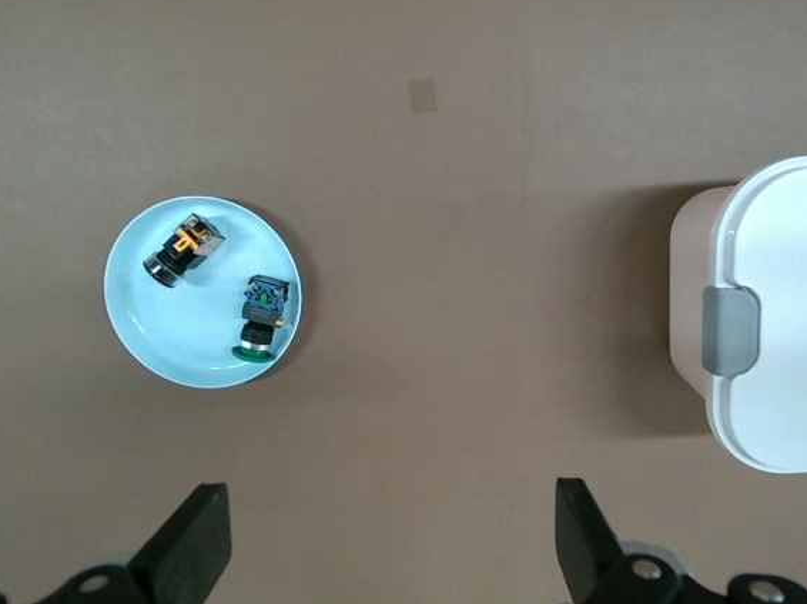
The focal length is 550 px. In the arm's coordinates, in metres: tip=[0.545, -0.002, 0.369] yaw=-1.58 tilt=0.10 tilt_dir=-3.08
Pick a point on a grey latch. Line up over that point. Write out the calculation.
Grey latch: pixel (729, 308)
Going straight down, the gripper lands at: (417, 275)
Offset right in the picture ≈ 0.220 m
Offset up in the picture ≈ -0.001 m
Picture right, in the arm's axes = (cos(yaw), sin(yaw)) = (cos(-1.58), sin(-1.58)) = (-0.009, -1.000)
Picture up, in the arm's axes = (-sin(yaw), cos(yaw)) = (1.000, -0.009)
Move = offset right · picture right + offset up · picture up = 0.220 · (-0.009, -1.000) + (-0.001) · (1.000, -0.009) = (-0.003, -0.220) m
New position = tip + move = (0.545, -0.002) + (-0.003, -0.220) = (0.542, -0.222) m
Length of the move = √((-0.003)² + (-0.220)²) = 0.220 m
Lined up before moving (within 0.02 m)? 0.220 ≥ 0.02, so no
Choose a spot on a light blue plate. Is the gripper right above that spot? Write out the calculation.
Light blue plate: pixel (180, 329)
Going straight down, the gripper lands at: (417, 275)
Offset right in the picture ≈ -0.235 m
Offset up in the picture ≈ -0.049 m
Picture right, in the arm's axes = (cos(yaw), sin(yaw)) = (cos(-1.58), sin(-1.58)) = (-0.009, -1.000)
Picture up, in the arm's axes = (-sin(yaw), cos(yaw)) = (1.000, -0.009)
Move = offset right · picture right + offset up · picture up = -0.235 · (-0.009, -1.000) + (-0.049) · (1.000, -0.009) = (-0.047, 0.235) m
New position = tip + move = (0.545, -0.002) + (-0.047, 0.235) = (0.498, 0.233) m
Length of the move = √((-0.047)² + 0.235²) = 0.240 m
Lined up (within 0.02 m)? 0.240 ≥ 0.02, so no
